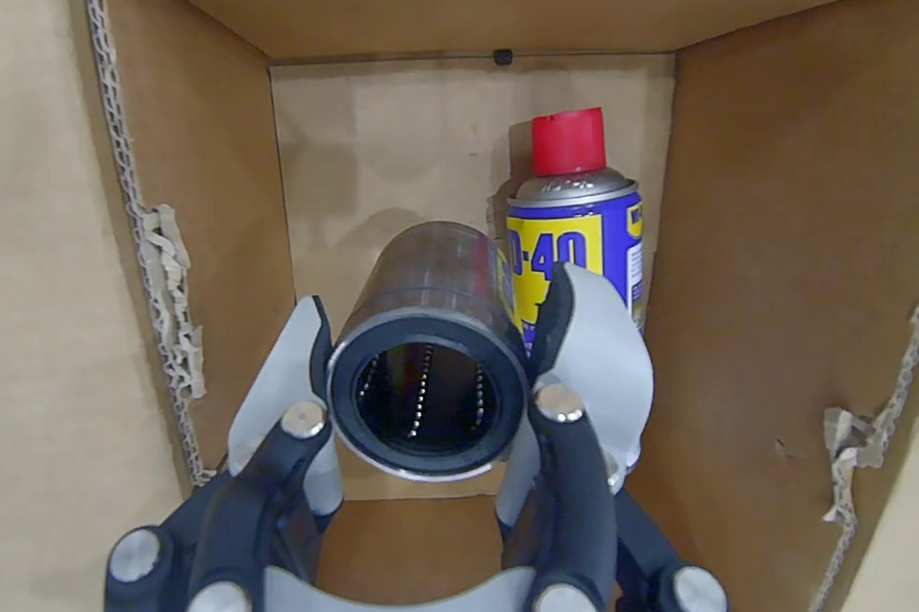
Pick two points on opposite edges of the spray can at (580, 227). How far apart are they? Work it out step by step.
Actual size: about 6.2 cm
Endpoints: (507, 233), (642, 223)
Size in the image = sqrt((642 - 507)^2 + (233 - 223)^2) = 135 px
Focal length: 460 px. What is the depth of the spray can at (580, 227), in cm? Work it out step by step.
Distance from the camera = focal length * actual size / size in the image = 460 * 6.2 / 135 = 21.1 cm
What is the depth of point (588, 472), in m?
0.07
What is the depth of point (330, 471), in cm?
9.1
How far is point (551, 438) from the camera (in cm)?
7.9
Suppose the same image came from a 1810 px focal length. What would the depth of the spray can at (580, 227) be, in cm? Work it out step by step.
Distance from the camera = focal length * actual size / size in the image = 1810 * 6.2 / 135 = 83.1 cm
